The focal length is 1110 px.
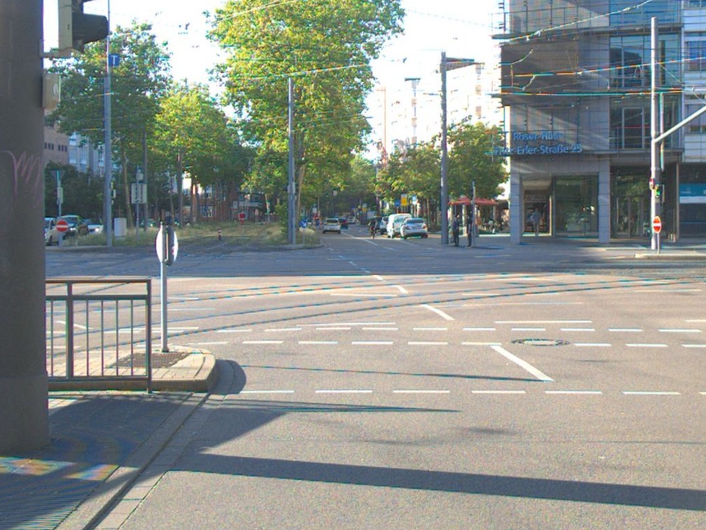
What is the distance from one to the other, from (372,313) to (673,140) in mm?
45427

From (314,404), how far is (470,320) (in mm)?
7998

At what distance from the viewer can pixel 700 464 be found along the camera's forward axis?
23.2 feet

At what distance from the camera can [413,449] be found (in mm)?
7597

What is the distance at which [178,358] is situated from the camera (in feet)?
38.4

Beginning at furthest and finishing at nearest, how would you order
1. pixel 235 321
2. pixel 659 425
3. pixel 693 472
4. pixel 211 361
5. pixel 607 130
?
pixel 607 130
pixel 235 321
pixel 211 361
pixel 659 425
pixel 693 472

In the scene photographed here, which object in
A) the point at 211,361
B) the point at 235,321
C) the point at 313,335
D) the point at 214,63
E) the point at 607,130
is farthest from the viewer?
the point at 214,63

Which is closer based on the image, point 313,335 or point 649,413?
point 649,413

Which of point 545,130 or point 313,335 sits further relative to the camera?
point 545,130

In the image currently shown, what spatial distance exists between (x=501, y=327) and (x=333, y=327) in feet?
7.91

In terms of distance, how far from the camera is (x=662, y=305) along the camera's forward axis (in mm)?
19331

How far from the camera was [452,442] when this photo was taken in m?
7.91

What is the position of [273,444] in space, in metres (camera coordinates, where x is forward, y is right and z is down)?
(7.89, -0.56, 1.20)

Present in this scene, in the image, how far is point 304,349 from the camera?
13.4 metres

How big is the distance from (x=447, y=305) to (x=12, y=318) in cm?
1341

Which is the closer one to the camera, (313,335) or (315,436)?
(315,436)

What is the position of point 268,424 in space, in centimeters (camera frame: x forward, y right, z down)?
(855, -64, 116)

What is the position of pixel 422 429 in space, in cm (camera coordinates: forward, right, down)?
(830, 52, 117)

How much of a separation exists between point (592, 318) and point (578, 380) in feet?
21.7

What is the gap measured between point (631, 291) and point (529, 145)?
41.9m

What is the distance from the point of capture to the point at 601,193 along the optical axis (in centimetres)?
6221

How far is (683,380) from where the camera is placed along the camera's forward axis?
1076 cm

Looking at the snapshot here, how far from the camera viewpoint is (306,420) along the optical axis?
28.3ft
